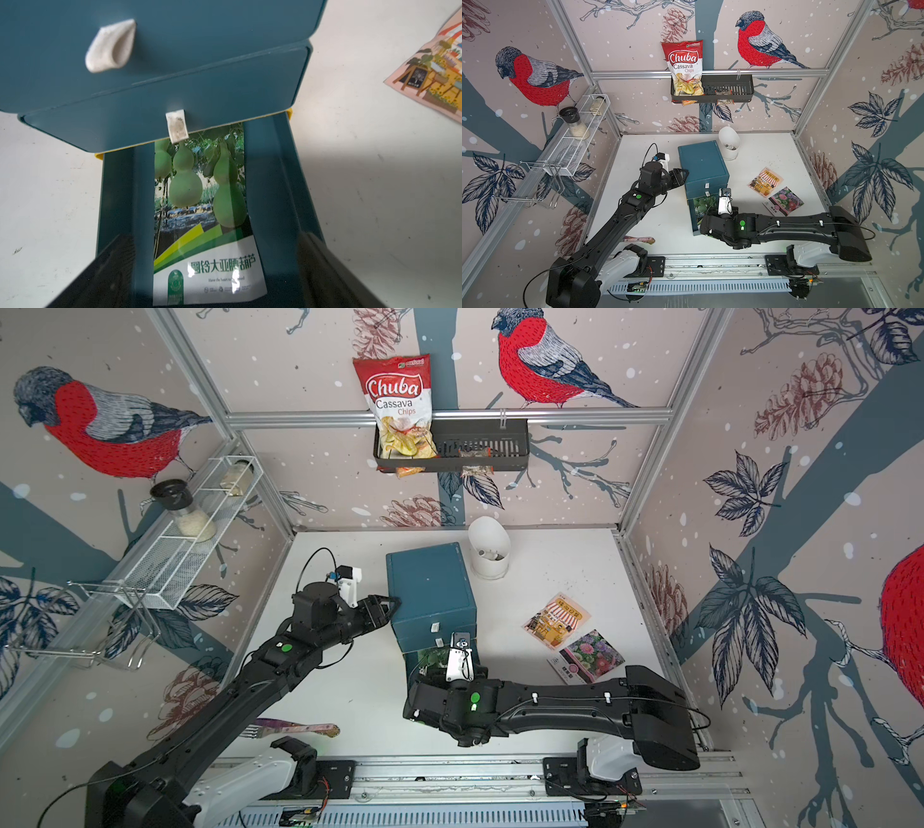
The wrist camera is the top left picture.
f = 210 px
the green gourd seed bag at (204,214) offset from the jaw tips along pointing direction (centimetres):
10.2
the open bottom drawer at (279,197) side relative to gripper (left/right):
right
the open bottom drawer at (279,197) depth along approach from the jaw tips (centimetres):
10.9
